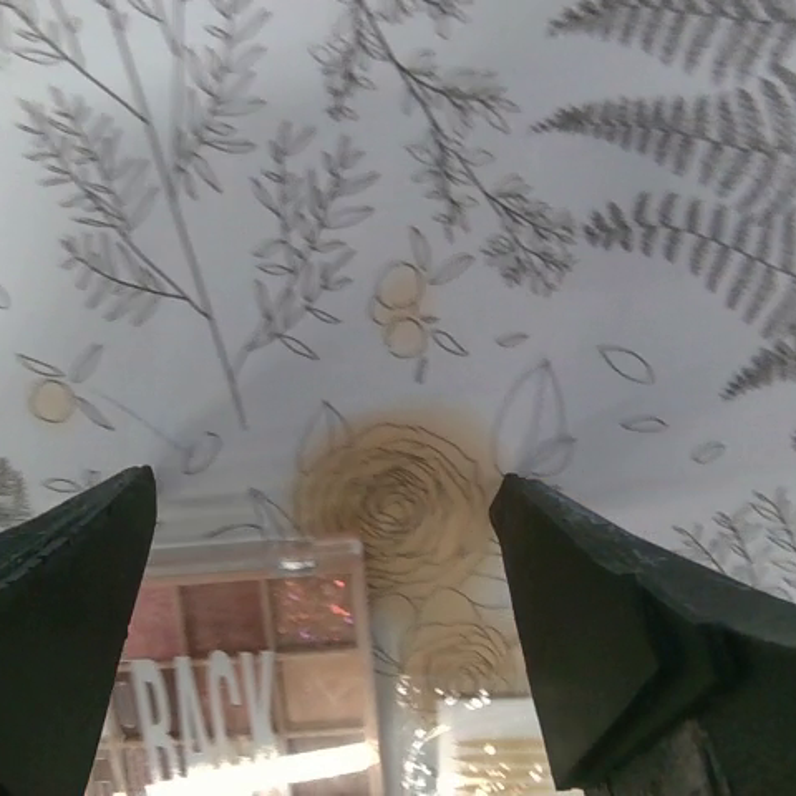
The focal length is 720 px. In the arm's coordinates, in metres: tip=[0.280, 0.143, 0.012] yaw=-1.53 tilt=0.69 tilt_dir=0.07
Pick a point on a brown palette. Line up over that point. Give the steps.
Brown palette: at (221, 604)
Spot straight below the gripper: (320, 489)
Error right in the picture ≈ -0.021 m
Error up in the picture ≈ -0.023 m
Picture right, in the arm's axes = (cos(yaw), sin(yaw)) = (cos(-1.53), sin(-1.53)) = (0.041, -0.999)
Picture up, in the arm's axes = (-sin(yaw), cos(yaw)) = (0.999, 0.041)
Move = error right × picture right + error up × picture up = -0.021 × (0.041, -0.999) + (-0.023) × (0.999, 0.041) = (-0.024, 0.020) m
Goal = tip + move = (0.280, 0.143) + (-0.024, 0.020) = (0.256, 0.163) m
Distance to move = √((-0.024)² + 0.020²) = 0.031 m
Lined up before moving (within 0.02 m)? 0.031 ≥ 0.02, so no
